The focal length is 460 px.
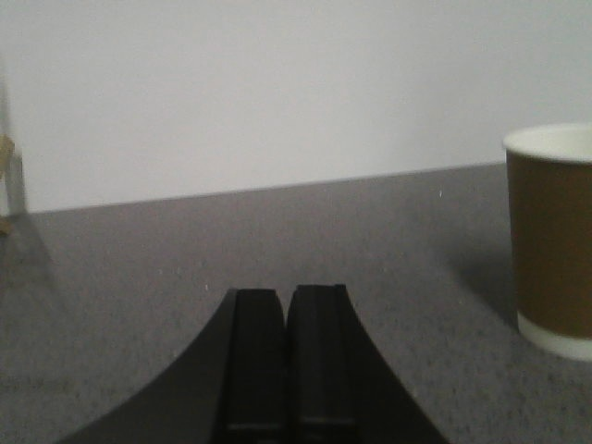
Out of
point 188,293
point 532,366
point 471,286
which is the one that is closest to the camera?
point 532,366

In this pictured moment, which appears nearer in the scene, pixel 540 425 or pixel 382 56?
pixel 540 425

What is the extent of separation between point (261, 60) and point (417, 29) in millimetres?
223

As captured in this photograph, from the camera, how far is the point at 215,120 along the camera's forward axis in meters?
0.67

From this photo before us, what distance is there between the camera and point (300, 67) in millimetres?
653

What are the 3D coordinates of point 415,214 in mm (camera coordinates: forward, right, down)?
(532, 151, 13)

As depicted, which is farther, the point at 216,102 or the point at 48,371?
the point at 216,102

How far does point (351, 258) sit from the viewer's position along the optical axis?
17.32 inches

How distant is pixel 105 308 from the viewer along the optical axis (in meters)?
0.39

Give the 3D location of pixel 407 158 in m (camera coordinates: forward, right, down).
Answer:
(0.701, 0.186, -0.068)

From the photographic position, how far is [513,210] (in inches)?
11.27

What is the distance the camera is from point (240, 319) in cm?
10.1

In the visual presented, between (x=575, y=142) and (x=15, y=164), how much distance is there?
2.295 feet

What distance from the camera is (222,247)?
0.50m

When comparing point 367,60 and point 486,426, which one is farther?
point 367,60

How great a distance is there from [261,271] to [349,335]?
344 millimetres

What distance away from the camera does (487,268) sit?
1.293 feet

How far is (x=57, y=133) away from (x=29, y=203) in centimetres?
12.1

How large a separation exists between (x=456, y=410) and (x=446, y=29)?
549 millimetres

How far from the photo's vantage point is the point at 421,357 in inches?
11.53

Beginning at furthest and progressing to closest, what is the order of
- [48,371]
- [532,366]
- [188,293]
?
1. [188,293]
2. [48,371]
3. [532,366]

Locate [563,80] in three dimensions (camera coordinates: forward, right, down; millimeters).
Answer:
(674, 405, -179)

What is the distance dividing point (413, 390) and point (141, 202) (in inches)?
20.93
